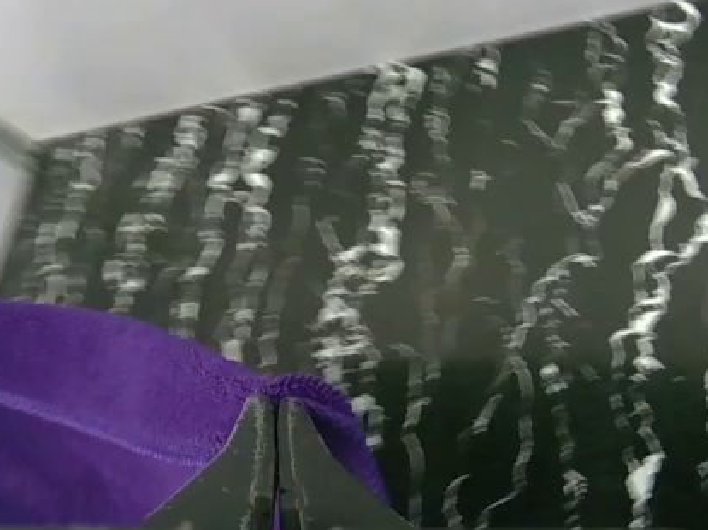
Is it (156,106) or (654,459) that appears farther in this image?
(156,106)

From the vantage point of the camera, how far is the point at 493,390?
0.456 metres

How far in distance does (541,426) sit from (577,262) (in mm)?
115

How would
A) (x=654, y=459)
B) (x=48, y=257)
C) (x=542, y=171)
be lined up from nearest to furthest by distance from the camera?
(x=654, y=459)
(x=542, y=171)
(x=48, y=257)

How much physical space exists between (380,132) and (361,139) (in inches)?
0.71

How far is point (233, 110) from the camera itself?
0.705m

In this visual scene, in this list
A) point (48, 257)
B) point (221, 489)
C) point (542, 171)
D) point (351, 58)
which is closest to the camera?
point (221, 489)

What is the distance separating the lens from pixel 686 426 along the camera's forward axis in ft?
1.305

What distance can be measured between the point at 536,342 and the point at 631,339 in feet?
0.189

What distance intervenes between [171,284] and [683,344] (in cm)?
43.3

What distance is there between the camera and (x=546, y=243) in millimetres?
487

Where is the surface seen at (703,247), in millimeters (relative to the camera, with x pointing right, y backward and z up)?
(216, -440, 10)

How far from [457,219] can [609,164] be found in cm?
11.0

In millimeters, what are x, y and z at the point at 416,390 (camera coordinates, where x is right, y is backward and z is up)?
(44, -480, -90)

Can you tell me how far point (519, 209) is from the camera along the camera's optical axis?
0.508 meters

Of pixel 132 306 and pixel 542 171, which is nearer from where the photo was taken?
pixel 542 171

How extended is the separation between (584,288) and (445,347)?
0.100 m

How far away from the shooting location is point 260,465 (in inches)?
4.05

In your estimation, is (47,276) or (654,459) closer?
(654,459)

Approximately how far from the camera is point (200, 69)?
67.9 cm

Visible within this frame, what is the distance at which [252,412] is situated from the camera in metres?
0.132

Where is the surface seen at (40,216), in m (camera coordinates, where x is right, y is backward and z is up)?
(-0.383, -0.790, 0.061)

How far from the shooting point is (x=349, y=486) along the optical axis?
93 millimetres
